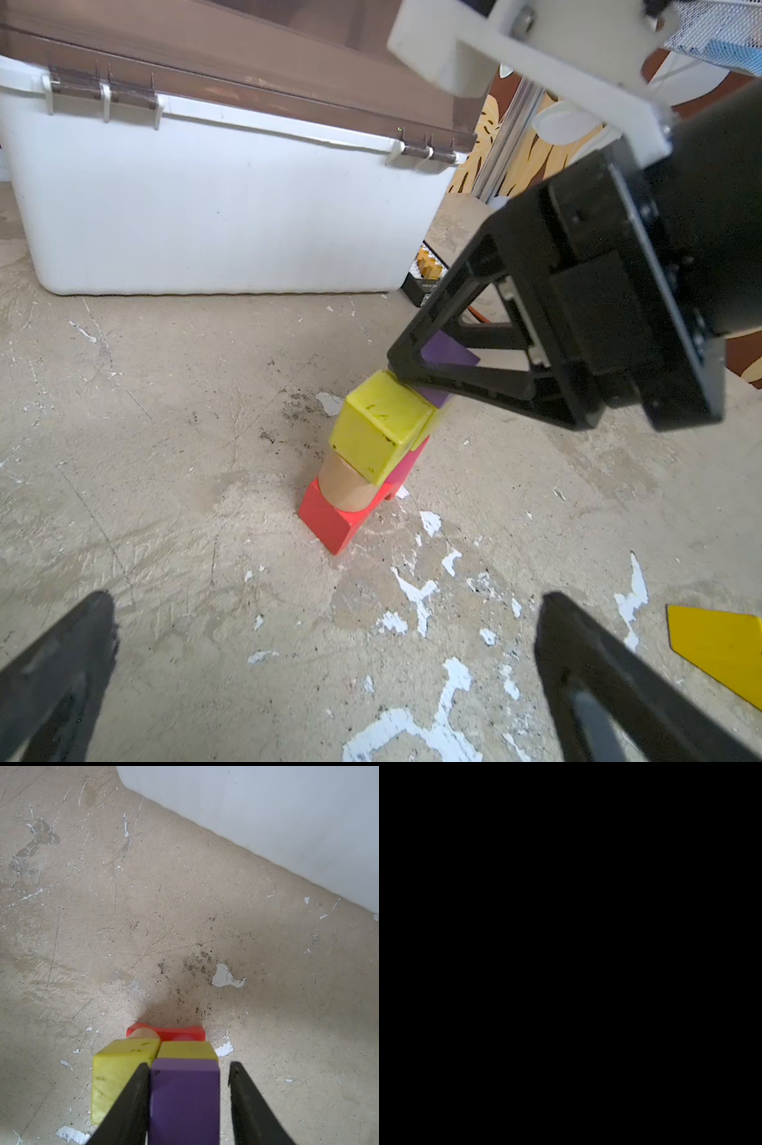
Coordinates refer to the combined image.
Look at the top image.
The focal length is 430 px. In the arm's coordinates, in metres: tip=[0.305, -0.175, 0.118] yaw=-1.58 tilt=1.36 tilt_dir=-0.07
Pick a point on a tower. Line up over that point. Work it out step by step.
Tower: pixel (368, 462)
Where the gripper would land: (249, 753)
Offset right in the image ≈ 0.029 m
Offset up in the image ≈ 0.078 m
Image right, in the arm's axes = (cos(yaw), sin(yaw)) = (cos(-1.58), sin(-1.58)) = (-0.009, -1.000)
Image up, in the arm's axes = (-sin(yaw), cos(yaw)) = (1.000, -0.009)
Move = offset right · image right + offset up · image up = 0.029 · (-0.009, -1.000) + 0.078 · (1.000, -0.009) = (0.078, -0.030) m
New position = tip + move = (0.305, -0.175) + (0.078, -0.030) = (0.383, -0.205) m
Distance to move = √(0.078² + (-0.030)²) = 0.084 m
Lined up before moving (within 0.02 m)? 0.084 ≥ 0.02, so no
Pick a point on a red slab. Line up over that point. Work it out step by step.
Red slab: pixel (330, 522)
Where the gripper would land: (249, 753)
Offset right in the image ≈ 0.027 m
Offset up in the image ≈ 0.083 m
Image right, in the arm's axes = (cos(yaw), sin(yaw)) = (cos(-1.58), sin(-1.58)) = (-0.009, -1.000)
Image up, in the arm's axes = (-sin(yaw), cos(yaw)) = (1.000, -0.009)
Move = offset right · image right + offset up · image up = 0.027 · (-0.009, -1.000) + 0.083 · (1.000, -0.009) = (0.083, -0.028) m
New position = tip + move = (0.305, -0.175) + (0.083, -0.028) = (0.388, -0.203) m
Distance to move = √(0.083² + (-0.028)²) = 0.088 m
Lined up before moving (within 0.02 m)? 0.088 ≥ 0.02, so no
